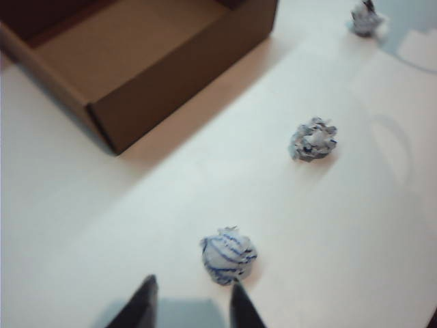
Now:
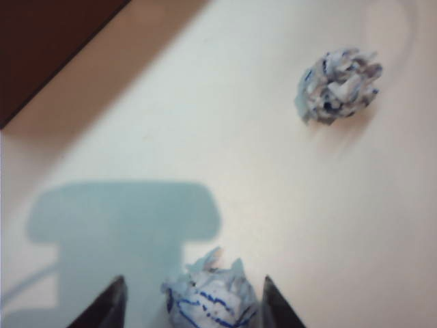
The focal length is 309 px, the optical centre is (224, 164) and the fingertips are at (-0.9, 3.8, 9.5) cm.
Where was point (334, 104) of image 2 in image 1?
[308, 147]
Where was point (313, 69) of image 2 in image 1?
[297, 129]
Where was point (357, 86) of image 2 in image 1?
[320, 136]
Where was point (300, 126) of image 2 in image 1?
[290, 162]
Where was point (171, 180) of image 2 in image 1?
[210, 186]
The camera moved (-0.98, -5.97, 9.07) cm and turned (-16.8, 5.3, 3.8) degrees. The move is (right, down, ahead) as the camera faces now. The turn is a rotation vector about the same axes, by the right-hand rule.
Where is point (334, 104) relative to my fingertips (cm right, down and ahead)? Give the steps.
In image 1: (308, 147)
Lens distortion: small
Without the rotation = (308, 147) rotated by (16.8, -5.3, -3.8) degrees = (278, 48)
Disparity in x = 278 - 334 = -56 px
Pixels from centre = 278 - 224 = 54 px
Depth = (focal length * move right - pixels from centre * move ahead) / disparity = (309 * (-0.98) - 54 * 9.07) / (-56) = (-302.82 - 489.78) / (-56) = -792.6 / (-56) = 14.2 cm
Right of the camera = (x - centre x) * depth / focal length = (334 - 224) * 14.2 / 309 = 5.1 cm
Down from the camera = (y - centre y) * depth / focal length = (104 - 164) * 14.2 / 309 = -2.8 cm
From the fingertips = (right, down, depth) - fingertips = (5.1, -2.8, 14.2) - (-0.9, 3.8, 9.5) = (6.0, -6.6, 4.7) cm
Between the fingers? no
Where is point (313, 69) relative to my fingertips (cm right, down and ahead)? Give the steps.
In image 1: (297, 129)
Lens distortion: small
Without the rotation = (297, 129) rotated by (16.8, -5.3, -3.8) degrees = (266, 28)
Disparity in x = 266 - 313 = -47 px
Pixels from centre = 266 - 224 = 42 px
Depth = (focal length * move right - pixels from centre * move ahead) / disparity = (309 * (-0.98) - 42 * 9.07) / (-47) = (-302.82 - 380.94) / (-47) = -683.76 / (-47) = 14.5 cm
Right of the camera = (x - centre x) * depth / focal length = (313 - 224) * 14.5 / 309 = 4.2 cm
Down from the camera = (y - centre y) * depth / focal length = (69 - 164) * 14.5 / 309 = -4.5 cm
From the fingertips = (right, down, depth) - fingertips = (4.2, -4.5, 14.5) - (-0.9, 3.8, 9.5) = (5.1, -8.3, 5.0) cm
Between the fingers? no
